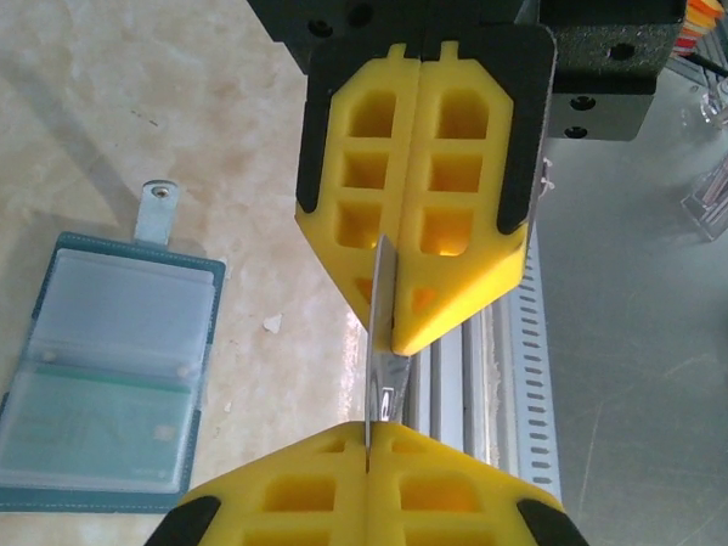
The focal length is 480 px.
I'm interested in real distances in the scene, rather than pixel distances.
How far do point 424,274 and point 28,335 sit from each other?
0.899 ft

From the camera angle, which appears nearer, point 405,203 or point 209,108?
point 405,203

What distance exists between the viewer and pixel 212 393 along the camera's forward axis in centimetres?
30.3

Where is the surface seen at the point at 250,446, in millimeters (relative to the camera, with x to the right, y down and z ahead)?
(-71, 109, 300)

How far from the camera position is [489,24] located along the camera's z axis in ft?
0.303

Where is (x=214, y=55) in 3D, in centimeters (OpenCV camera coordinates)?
(-12.7, -18.5, 40.4)

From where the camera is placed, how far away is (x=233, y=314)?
32.8cm

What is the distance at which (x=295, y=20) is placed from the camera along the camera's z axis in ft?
0.401

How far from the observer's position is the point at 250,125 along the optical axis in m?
0.392

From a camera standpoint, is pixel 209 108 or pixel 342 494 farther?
pixel 209 108

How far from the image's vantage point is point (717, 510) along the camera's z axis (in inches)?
16.85

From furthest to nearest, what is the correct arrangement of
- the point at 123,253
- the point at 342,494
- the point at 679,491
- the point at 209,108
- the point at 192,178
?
the point at 679,491, the point at 209,108, the point at 192,178, the point at 123,253, the point at 342,494

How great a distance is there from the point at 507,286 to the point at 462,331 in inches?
11.72

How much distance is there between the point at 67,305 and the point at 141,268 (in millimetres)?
47

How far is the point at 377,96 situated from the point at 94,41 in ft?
1.196

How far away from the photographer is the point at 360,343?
356 mm

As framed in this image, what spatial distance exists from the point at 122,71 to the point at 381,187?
0.344m

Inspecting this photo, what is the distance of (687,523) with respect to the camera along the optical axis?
0.410m

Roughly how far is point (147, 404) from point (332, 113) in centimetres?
23.9

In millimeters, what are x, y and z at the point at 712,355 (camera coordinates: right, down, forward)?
(374, 89, 507)

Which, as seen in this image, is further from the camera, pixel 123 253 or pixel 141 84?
pixel 141 84

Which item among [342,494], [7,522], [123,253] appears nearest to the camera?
[342,494]

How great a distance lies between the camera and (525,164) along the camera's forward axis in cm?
9.1
